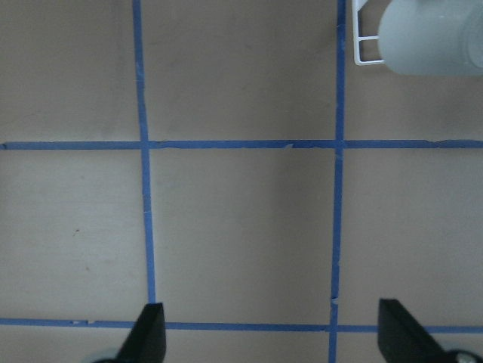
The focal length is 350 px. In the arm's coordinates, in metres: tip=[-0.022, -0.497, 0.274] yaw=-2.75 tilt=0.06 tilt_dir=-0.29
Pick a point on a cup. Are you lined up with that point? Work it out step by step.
Cup: pixel (428, 37)
Spot straight below the gripper: (263, 210)
Offset right in the picture ≈ 0.131 m
Offset up in the picture ≈ 0.160 m
Picture right, in the arm's axes = (cos(yaw), sin(yaw)) = (cos(-2.75), sin(-2.75)) = (-0.924, -0.382)
Picture up, in the arm's axes = (-sin(yaw), cos(yaw)) = (0.382, -0.924)
Move = offset right × picture right + offset up × picture up = 0.131 × (-0.924, -0.382) + 0.160 × (0.382, -0.924) = (-0.060, -0.198) m
Goal = tip + move = (-0.022, -0.497) + (-0.060, -0.198) = (-0.082, -0.695) m
Length of the move = √((-0.060)² + (-0.198)²) = 0.207 m
Lined up (within 0.02 m)? 0.207 ≥ 0.02, so no
